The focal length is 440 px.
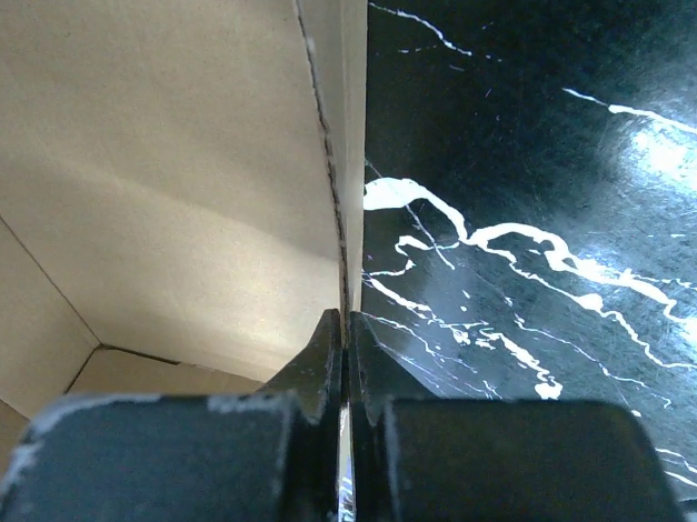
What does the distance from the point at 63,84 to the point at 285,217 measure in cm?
8.9

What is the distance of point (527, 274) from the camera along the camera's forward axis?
5.39 inches

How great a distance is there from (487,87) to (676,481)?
0.591 ft

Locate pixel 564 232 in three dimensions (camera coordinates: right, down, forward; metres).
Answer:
(0.060, -0.008, 0.121)

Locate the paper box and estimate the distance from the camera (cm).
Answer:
[159, 161], 16.4 cm

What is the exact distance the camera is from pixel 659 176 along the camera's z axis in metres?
0.099

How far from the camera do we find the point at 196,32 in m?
0.123

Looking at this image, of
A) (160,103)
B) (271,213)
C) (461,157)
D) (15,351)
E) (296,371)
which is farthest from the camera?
(15,351)

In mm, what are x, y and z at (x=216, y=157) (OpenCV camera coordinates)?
(-47, -37, 154)

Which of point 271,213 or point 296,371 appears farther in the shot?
point 271,213

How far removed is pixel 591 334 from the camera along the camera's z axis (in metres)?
0.142

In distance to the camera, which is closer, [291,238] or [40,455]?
[40,455]

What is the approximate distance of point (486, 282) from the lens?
14.8cm

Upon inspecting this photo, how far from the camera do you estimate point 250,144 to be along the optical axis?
146mm

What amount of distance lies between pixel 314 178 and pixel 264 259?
0.176 feet

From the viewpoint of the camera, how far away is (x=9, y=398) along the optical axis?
0.744 feet

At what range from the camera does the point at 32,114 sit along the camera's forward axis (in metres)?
0.164

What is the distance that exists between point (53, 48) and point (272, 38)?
0.080m
